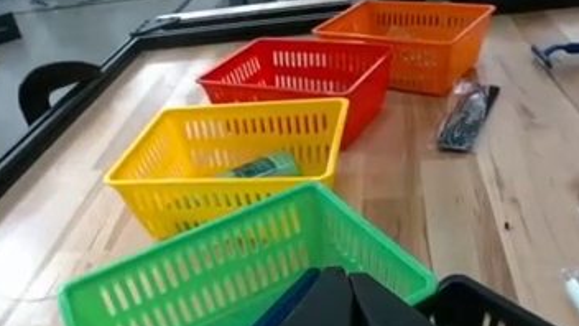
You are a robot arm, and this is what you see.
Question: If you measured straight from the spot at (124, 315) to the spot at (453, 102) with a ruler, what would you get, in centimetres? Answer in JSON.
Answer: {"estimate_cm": 39.0}

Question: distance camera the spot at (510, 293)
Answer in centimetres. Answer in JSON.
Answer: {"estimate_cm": 31.1}

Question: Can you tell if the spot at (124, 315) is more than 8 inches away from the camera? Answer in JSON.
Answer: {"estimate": true}

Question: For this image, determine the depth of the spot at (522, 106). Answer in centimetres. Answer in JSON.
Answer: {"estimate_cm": 52.5}

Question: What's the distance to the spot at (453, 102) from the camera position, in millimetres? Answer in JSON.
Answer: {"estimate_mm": 553}

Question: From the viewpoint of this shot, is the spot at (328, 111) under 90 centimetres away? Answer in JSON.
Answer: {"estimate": true}

